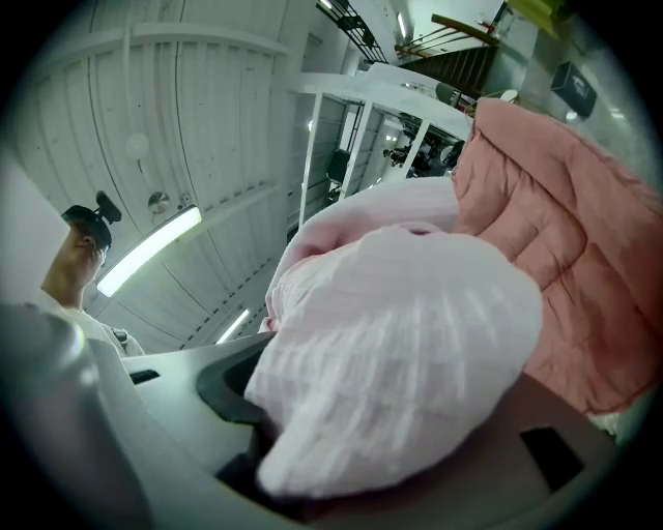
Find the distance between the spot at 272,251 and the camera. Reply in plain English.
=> 351cm, roughly.
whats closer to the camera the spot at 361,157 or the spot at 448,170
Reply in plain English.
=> The spot at 448,170 is closer.
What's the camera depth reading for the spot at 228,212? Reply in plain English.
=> That's 173cm.
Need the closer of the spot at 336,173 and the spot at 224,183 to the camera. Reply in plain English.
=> The closer one is the spot at 336,173.
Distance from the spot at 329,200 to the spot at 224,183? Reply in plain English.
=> Somewhere around 133cm.
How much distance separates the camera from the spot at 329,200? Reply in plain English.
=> I'd say 174cm.
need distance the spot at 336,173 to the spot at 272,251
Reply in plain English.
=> ~267cm
